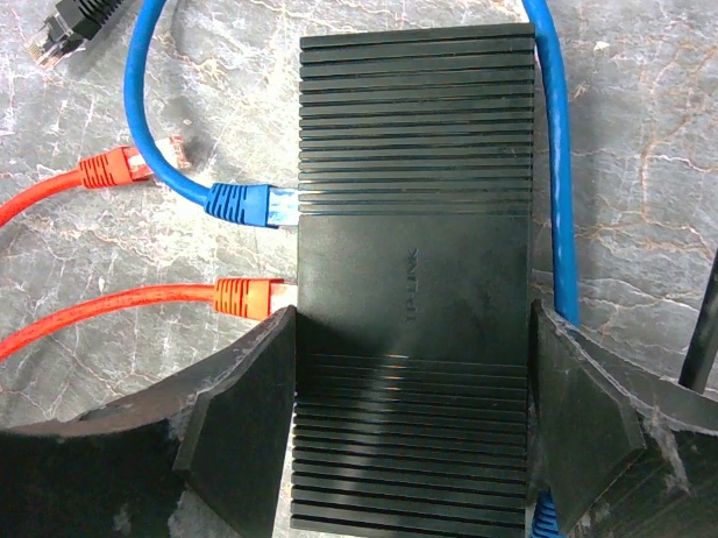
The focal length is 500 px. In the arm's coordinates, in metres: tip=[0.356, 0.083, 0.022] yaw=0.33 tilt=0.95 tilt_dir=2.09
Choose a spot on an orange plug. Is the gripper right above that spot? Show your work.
Orange plug: pixel (116, 168)
Spot straight below the gripper: (415, 316)
Gap right in the image ≈ -0.118 m
Gap up in the image ≈ 0.053 m
Image right, in the arm's axes = (cos(yaw), sin(yaw)) = (cos(0.33), sin(0.33)) = (0.946, 0.324)
Image up, in the arm's axes = (-sin(yaw), cos(yaw)) = (-0.324, 0.946)
Move = gap right * image right + gap up * image up = -0.118 * (0.946, 0.324) + 0.053 * (-0.324, 0.946) = (-0.129, 0.012) m
New position = tip + move = (0.356, 0.083) + (-0.129, 0.012) = (0.227, 0.095) m
Distance to move = sqrt((-0.129)^2 + 0.012^2) = 0.130 m
Lined up (within 0.02 m)? 0.130 >= 0.02, so no
